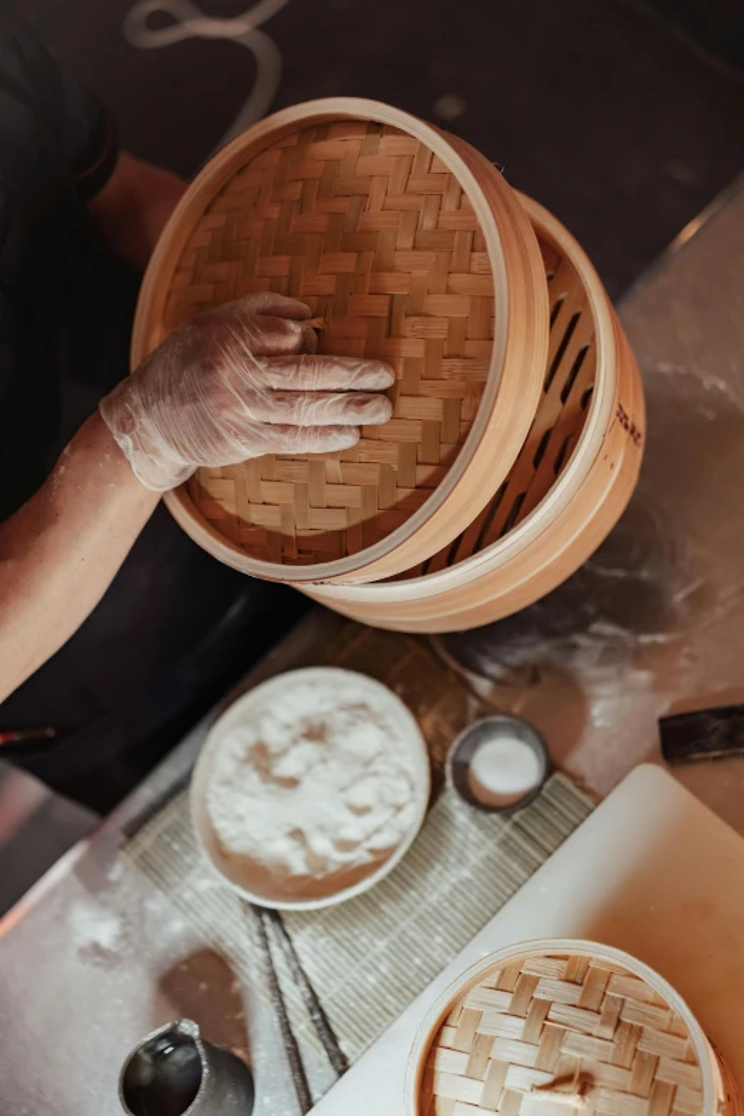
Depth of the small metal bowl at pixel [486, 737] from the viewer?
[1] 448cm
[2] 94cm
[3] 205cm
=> [2]
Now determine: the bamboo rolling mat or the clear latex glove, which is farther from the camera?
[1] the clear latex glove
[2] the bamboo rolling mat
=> [2]
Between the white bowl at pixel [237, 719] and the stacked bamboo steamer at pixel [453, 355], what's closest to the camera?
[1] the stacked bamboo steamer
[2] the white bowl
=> [1]
